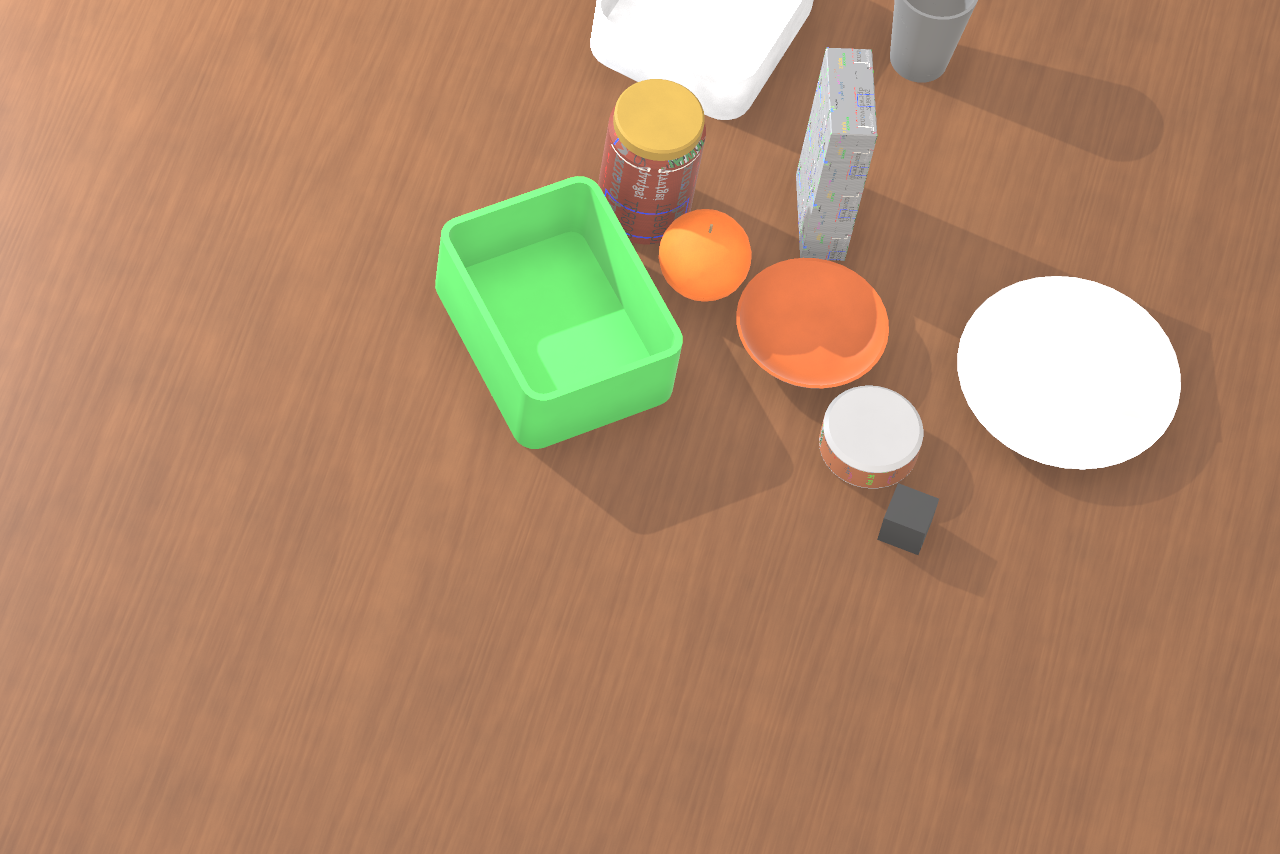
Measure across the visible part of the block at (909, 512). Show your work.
Actual size: about 5.0 cm
Opposite edges: (897, 547), (918, 491)
Apparent size = sqrt((918 - 897)^2 + (547 - 491)^2) = 60 px
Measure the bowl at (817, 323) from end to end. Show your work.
Actual size: about 13.0 cm
Opposite edges: (737, 323), (888, 323)
Apparent size = 888 - 737 = 151 px
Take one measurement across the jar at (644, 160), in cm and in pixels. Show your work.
Actual size: about 8.2 cm
Opposite edges: (603, 152), (698, 171)
Apparent size = sqrt((698 - 603)^2 + (171 - 152)^2) = 97 px
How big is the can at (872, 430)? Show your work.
Actual size: about 8.9 cm
Opposite edges: (858, 486), (883, 387)
Apparent size = sqrt((883 - 858)^2 + (486 - 387)^2) = 102 px
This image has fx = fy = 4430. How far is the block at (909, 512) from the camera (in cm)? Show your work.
Distance from the camera = focal length * actual size / apparent size = 4430 * 5.0 / 60 = 369.2 cm
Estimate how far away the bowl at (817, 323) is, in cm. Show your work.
Distance from the camera = focal length * actual size / apparent size = 4430 * 13.0 / 151 = 381.4 cm
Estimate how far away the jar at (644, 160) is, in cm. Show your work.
Distance from the camera = focal length * actual size / apparent size = 4430 * 8.2 / 97 = 374.5 cm
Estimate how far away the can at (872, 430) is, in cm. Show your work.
Distance from the camera = focal length * actual size / apparent size = 4430 * 8.9 / 102 = 386.5 cm
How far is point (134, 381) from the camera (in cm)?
370.7
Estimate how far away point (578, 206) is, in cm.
379.2
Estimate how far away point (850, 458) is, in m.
3.700
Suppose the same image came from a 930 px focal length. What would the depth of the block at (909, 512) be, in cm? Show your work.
Distance from the camera = focal length * actual size / apparent size = 930 * 5.0 / 60 = 77.5 cm
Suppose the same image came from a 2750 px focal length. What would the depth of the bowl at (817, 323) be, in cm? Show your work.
Distance from the camera = focal length * actual size / apparent size = 2750 * 13.0 / 151 = 236.8 cm
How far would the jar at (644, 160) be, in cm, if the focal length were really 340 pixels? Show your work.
Distance from the camera = focal length * actual size / apparent size = 340 * 8.2 / 97 = 28.7 cm
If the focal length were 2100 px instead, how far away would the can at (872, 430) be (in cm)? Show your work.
Distance from the camera = focal length * actual size / apparent size = 2100 * 8.9 / 102 = 183.2 cm
